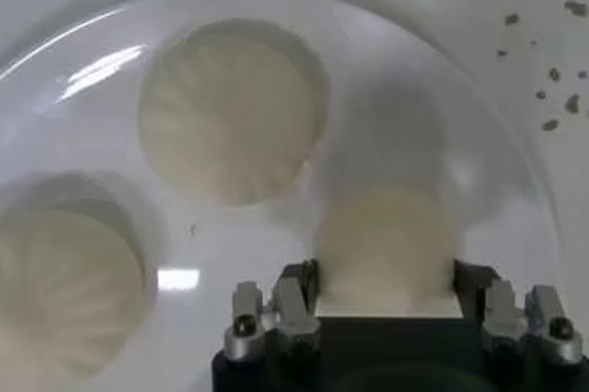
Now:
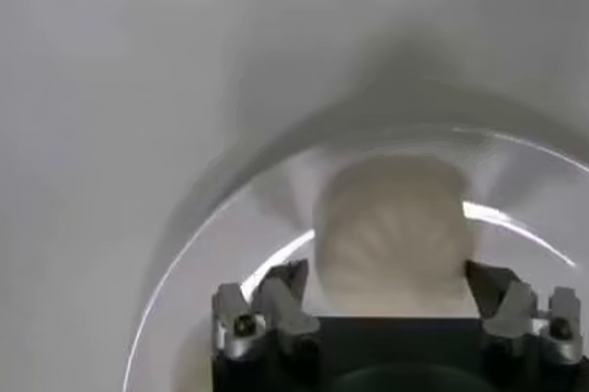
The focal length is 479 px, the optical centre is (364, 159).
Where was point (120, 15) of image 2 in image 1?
out of view
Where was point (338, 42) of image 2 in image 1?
out of view
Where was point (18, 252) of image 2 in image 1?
out of view
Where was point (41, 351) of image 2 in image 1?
out of view
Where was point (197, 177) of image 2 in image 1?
[17, 40]
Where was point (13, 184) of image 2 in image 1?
out of view
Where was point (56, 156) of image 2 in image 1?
out of view
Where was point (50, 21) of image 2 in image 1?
out of view
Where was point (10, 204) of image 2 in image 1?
out of view
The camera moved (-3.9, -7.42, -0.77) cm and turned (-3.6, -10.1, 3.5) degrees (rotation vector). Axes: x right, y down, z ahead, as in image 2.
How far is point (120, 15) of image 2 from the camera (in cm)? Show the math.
In image 1: out of view, so can't triangulate
Depth ≈ 26.1 cm
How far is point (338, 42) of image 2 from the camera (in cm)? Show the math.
In image 1: out of view, so can't triangulate
Depth ≈ 25.8 cm
